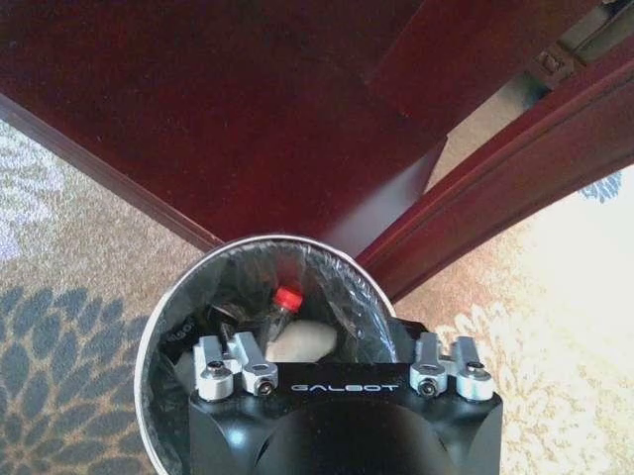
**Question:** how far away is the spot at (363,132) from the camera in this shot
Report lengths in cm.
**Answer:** 71.6 centimeters.

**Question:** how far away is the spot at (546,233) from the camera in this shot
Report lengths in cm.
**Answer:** 93.3 centimeters.

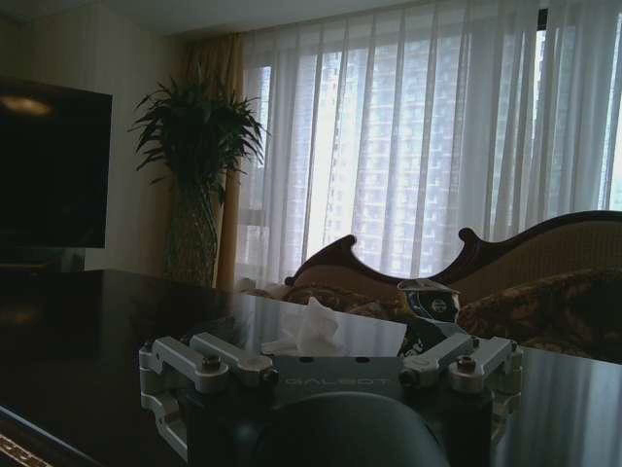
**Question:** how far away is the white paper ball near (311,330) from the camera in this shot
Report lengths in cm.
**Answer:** 39.0 centimeters.

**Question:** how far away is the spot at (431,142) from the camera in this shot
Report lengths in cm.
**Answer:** 230.9 centimeters.

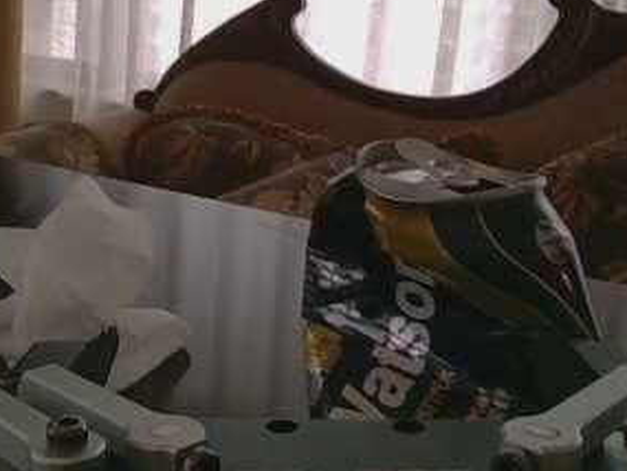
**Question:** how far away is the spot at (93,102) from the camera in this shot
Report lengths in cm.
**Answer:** 265.3 centimeters.

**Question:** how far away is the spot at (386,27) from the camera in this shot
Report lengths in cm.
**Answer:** 228.0 centimeters.

